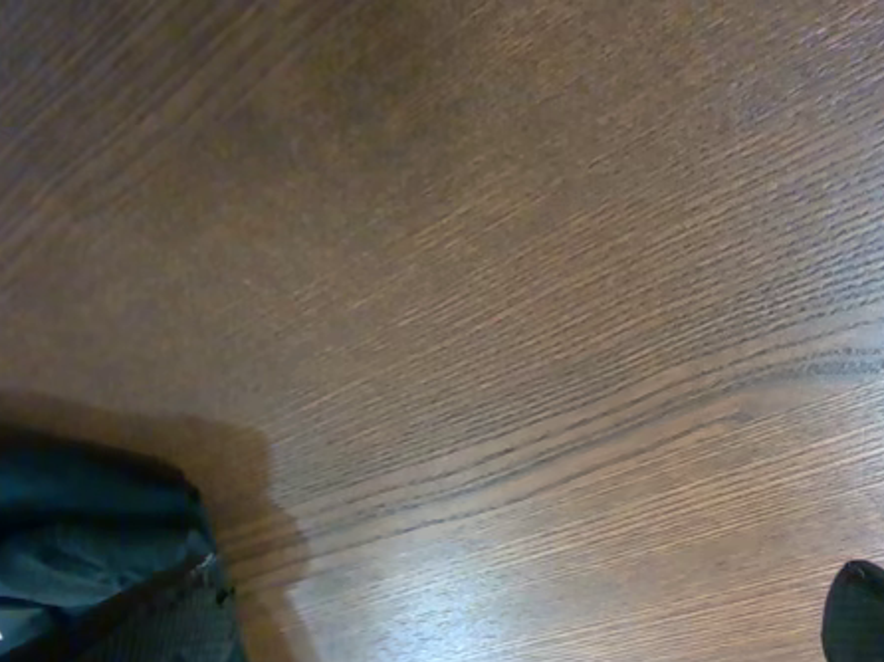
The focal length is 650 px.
What's the distance from the claw tips to the shirt @ (18, 520)? No need to be exact. Spell it out.
three hundred four millimetres

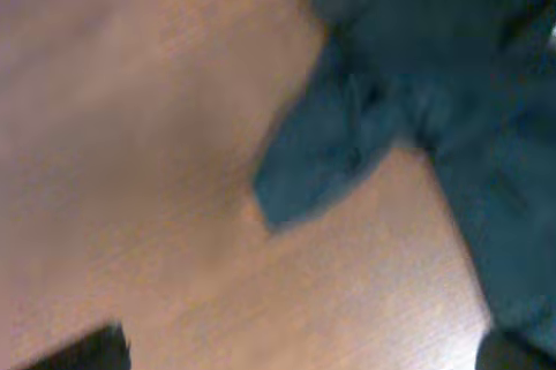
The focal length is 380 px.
What's the distance from the claw tips to the blurred T-shirt @ (536, 197)? No need to be exact. Spell it out.
one hundred eighty-nine millimetres

